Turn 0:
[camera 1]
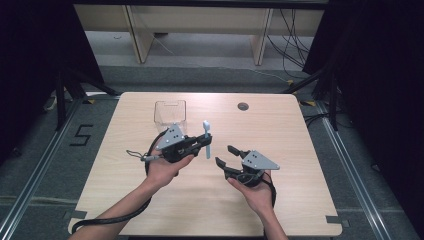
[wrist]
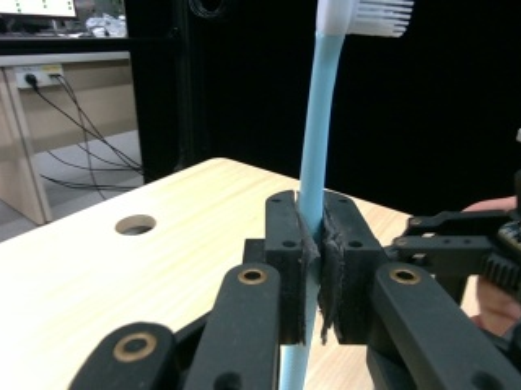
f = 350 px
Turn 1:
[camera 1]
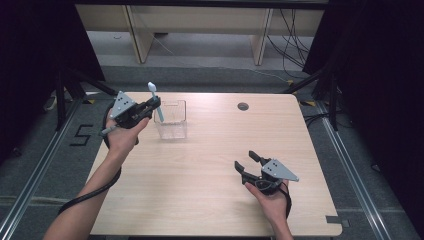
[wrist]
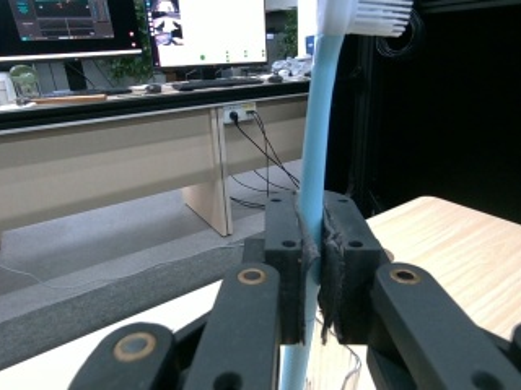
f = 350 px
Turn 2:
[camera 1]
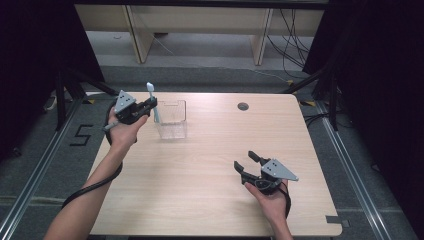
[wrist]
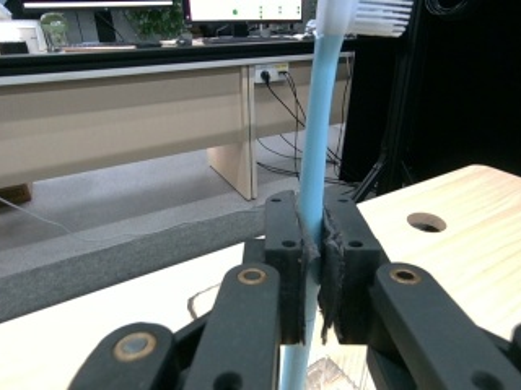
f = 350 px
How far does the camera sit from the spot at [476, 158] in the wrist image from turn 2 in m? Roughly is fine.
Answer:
Roughly 1.2 metres from the viewpoint.
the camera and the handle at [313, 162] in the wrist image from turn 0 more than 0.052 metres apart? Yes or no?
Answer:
yes
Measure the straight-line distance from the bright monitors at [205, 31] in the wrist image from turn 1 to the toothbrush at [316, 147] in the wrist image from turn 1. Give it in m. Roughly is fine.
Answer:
My estimate is 1.9 metres.
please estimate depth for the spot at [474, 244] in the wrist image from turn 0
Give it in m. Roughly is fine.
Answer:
Roughly 0.2 metres from the viewpoint.
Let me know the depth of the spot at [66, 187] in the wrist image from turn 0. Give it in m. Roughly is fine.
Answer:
Looks like 2.0 metres.
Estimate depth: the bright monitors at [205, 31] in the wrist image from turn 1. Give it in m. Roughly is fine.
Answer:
Looks like 1.8 metres.
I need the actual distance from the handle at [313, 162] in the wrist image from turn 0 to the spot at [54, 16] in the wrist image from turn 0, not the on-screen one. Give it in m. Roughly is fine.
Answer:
Estimated: 2.0 metres.
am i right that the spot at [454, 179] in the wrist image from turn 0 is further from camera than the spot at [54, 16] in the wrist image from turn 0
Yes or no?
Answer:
no
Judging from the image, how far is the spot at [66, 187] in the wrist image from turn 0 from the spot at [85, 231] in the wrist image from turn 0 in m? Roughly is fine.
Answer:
Best guess: 1.7 metres.
